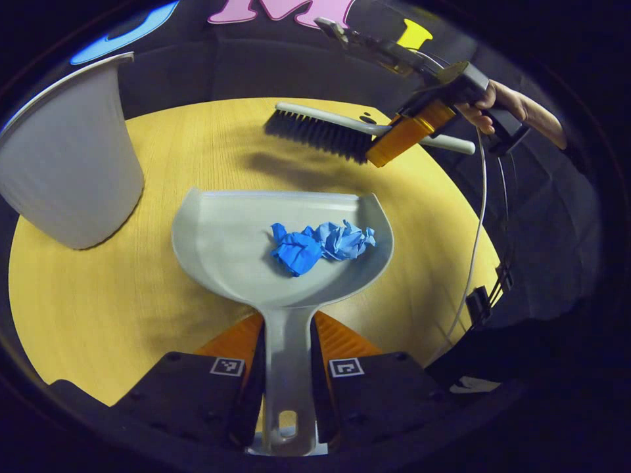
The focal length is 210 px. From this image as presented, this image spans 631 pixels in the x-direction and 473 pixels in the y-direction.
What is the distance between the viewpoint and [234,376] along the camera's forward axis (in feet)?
0.193

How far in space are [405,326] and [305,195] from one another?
215mm

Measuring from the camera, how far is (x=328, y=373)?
6.7cm

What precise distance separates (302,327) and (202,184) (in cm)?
22.9

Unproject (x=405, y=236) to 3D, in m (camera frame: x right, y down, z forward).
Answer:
(0.130, -0.001, 0.285)

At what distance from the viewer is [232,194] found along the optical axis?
0.711 ft

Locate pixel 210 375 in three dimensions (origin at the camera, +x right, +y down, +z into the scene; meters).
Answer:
(-0.038, 0.061, 0.056)

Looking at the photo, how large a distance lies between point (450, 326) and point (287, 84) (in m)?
0.630

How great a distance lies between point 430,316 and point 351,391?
0.237m

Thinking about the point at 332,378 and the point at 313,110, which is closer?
the point at 332,378

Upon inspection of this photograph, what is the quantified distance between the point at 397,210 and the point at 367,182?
0.226 feet

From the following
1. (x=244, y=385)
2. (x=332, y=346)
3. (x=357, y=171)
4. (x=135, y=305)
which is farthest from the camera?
(x=357, y=171)

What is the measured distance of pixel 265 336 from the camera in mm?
105

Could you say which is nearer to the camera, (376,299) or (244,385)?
(244,385)

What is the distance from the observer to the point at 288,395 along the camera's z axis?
79mm

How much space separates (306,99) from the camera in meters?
0.435

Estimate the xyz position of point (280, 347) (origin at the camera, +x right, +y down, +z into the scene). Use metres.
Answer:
(-0.017, 0.070, 0.100)

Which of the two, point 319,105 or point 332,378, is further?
point 319,105

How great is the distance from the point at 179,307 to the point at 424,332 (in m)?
0.291

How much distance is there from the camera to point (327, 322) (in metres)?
0.119

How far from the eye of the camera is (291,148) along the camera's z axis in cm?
31.2

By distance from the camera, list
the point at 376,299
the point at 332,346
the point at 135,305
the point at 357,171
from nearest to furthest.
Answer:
the point at 332,346 → the point at 135,305 → the point at 376,299 → the point at 357,171

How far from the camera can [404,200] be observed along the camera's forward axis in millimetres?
324
